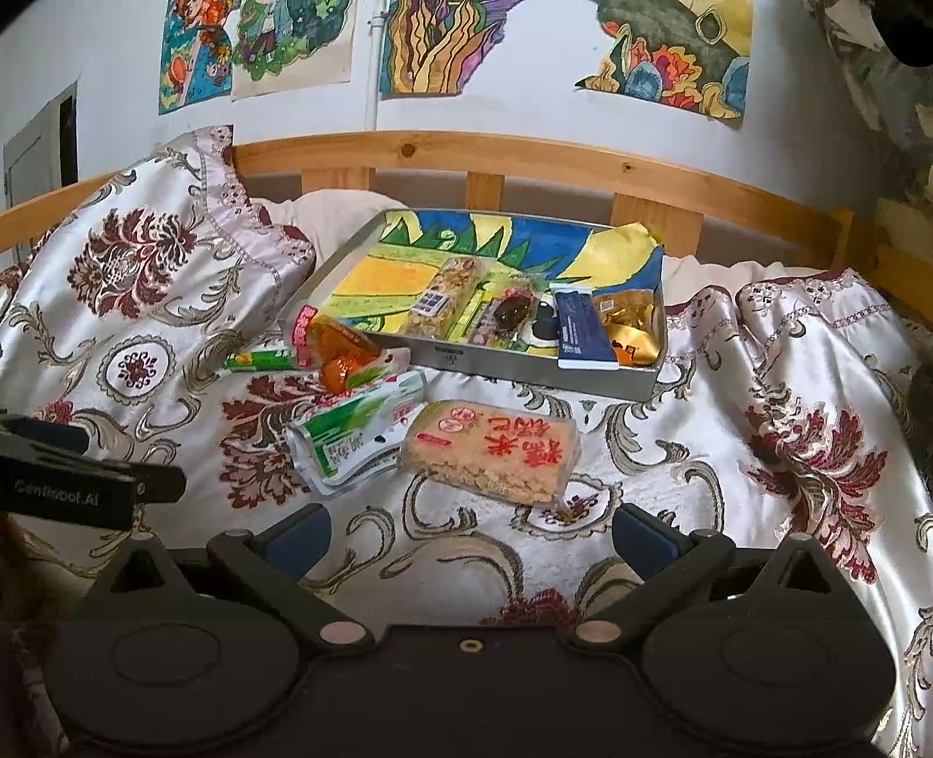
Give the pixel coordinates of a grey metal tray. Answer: (525,371)
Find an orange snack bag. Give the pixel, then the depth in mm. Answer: (344,355), 337 mm
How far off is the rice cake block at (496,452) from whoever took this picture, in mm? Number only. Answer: 249
